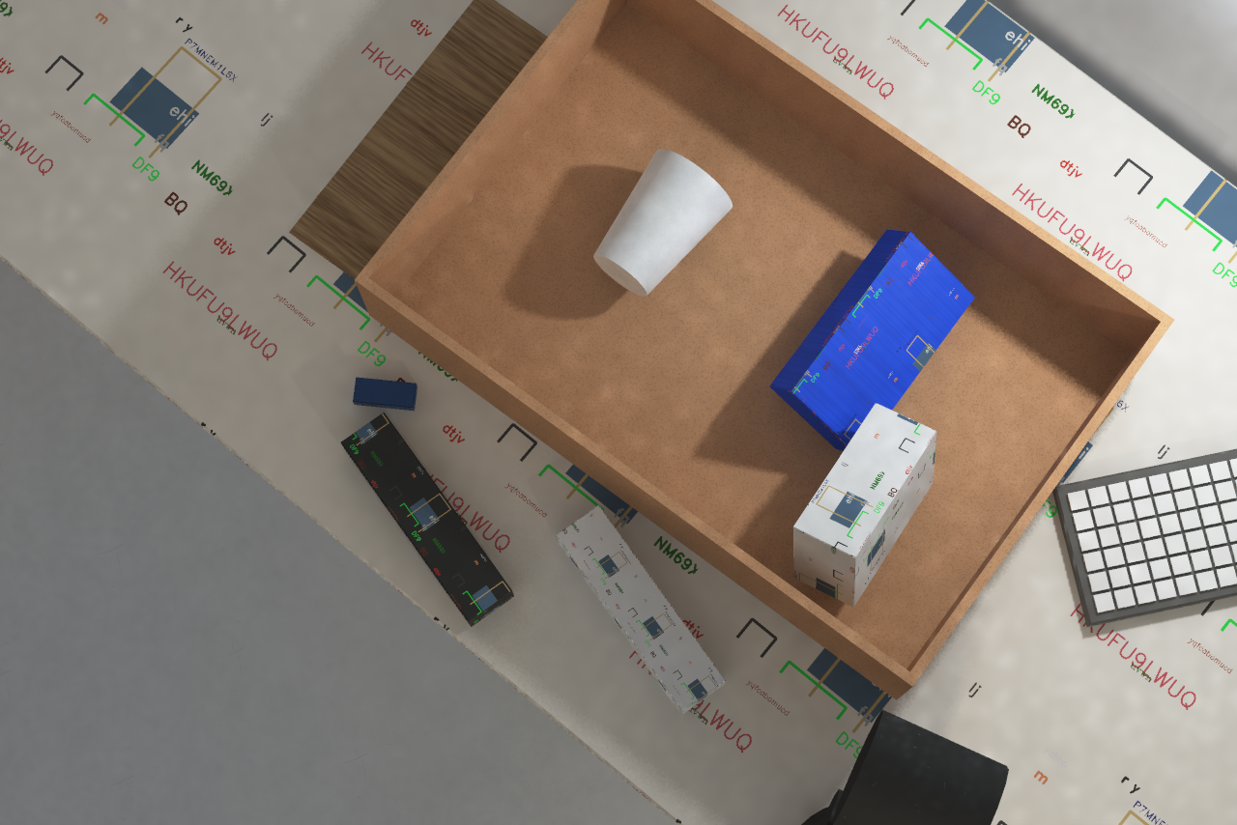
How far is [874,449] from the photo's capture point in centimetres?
199.7

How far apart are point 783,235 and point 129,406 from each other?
123.9 centimetres

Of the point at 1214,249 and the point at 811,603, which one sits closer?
the point at 811,603

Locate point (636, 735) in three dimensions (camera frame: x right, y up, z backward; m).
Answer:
(0.016, -0.289, -2.045)

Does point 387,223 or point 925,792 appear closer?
point 925,792

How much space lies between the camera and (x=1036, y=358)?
2116mm

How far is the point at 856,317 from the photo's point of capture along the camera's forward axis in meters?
2.043

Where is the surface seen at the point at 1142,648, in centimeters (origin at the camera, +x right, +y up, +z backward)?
(47.2, -21.3, -206.0)

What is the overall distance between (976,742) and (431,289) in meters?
0.649

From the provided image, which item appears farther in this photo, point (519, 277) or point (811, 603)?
point (519, 277)

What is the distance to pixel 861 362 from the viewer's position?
2051 millimetres

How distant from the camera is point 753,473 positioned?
2094mm

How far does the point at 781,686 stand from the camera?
80.87 inches

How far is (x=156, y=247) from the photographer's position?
2.147 m

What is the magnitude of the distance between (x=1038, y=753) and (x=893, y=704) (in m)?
0.135

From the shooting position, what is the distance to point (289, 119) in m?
2.174

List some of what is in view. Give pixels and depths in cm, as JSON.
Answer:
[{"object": "box", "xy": [427, 519], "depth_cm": 204.9}]

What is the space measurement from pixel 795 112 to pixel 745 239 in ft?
0.423
